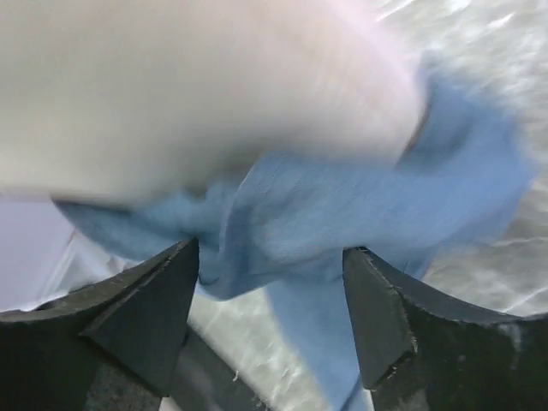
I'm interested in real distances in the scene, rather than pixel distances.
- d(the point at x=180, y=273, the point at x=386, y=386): 7.6 cm
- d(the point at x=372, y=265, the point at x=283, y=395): 44.8 cm
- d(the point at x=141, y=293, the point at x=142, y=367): 2.1 cm
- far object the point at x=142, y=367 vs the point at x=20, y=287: the point at x=20, y=287
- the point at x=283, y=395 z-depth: 47.5 cm
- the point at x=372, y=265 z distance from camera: 10.7 cm
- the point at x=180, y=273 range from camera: 12.2 cm
